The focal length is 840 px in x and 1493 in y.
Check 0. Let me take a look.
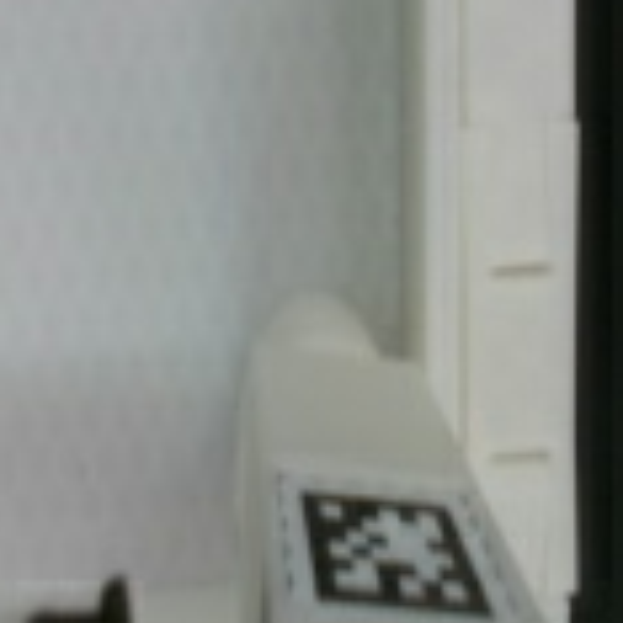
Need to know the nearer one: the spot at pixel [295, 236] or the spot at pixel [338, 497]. the spot at pixel [338, 497]
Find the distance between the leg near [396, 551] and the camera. approximately 9.6 centimetres
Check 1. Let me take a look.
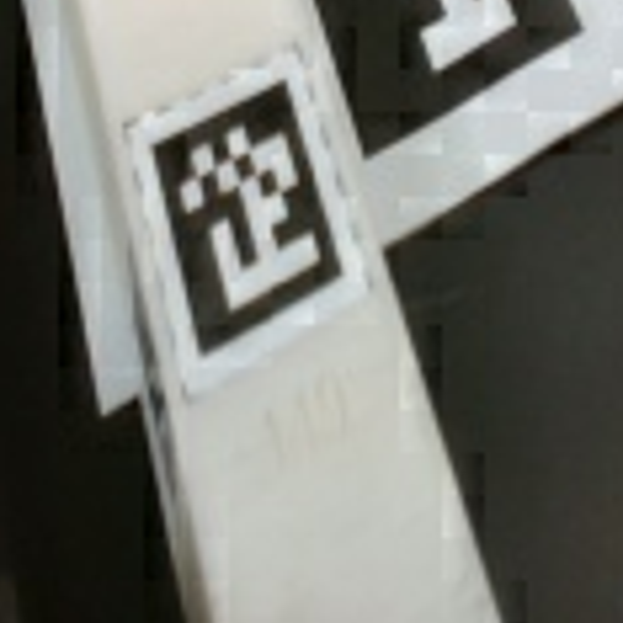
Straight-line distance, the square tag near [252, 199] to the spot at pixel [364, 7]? approximately 5.9 centimetres
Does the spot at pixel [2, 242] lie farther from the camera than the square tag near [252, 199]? yes
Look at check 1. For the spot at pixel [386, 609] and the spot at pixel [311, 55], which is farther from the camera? the spot at pixel [311, 55]
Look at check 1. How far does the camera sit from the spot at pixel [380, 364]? approximately 10.5 centimetres
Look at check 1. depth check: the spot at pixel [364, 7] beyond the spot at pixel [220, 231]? yes
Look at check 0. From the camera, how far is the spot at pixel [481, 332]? approximately 16.0 centimetres
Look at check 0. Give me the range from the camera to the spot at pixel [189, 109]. approximately 17.5 centimetres
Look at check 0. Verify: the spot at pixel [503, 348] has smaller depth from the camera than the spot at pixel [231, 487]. yes
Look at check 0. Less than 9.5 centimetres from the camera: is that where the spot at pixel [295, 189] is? no
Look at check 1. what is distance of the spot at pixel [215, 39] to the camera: approximately 11.9 centimetres
